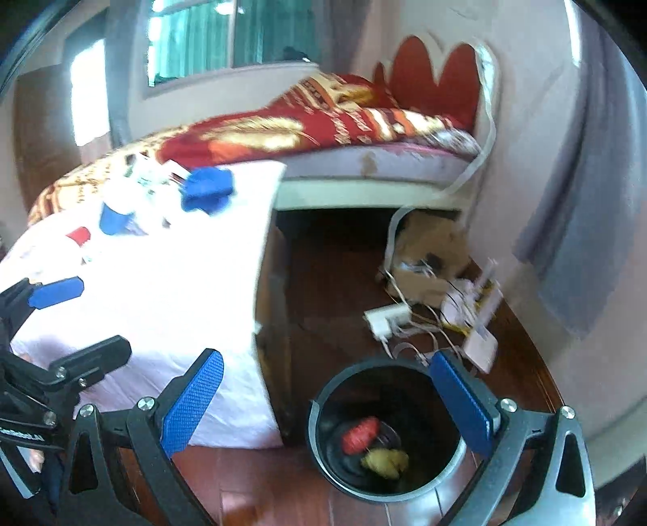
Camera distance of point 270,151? roughly 58.4 cm
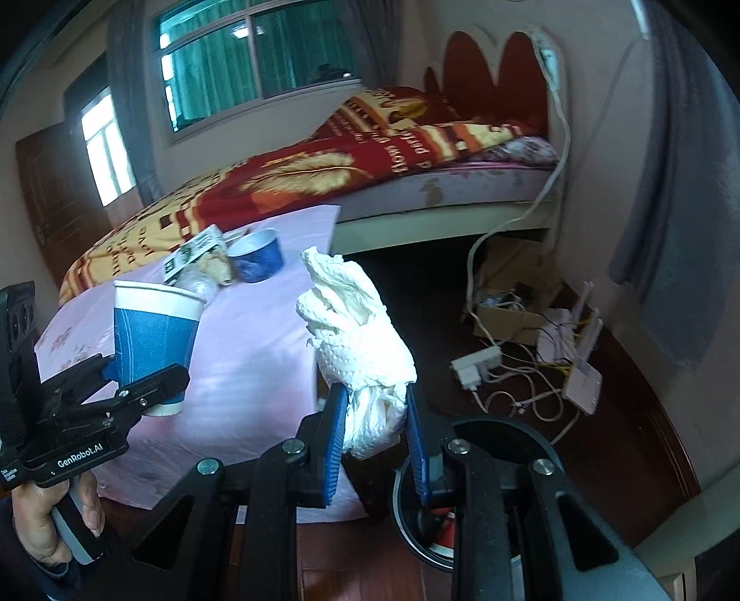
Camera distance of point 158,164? roughly 152.2 cm
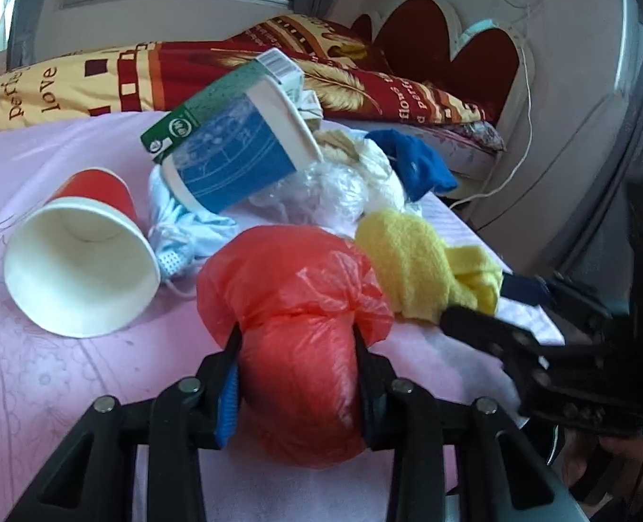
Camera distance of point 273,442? roughly 9.0 cm
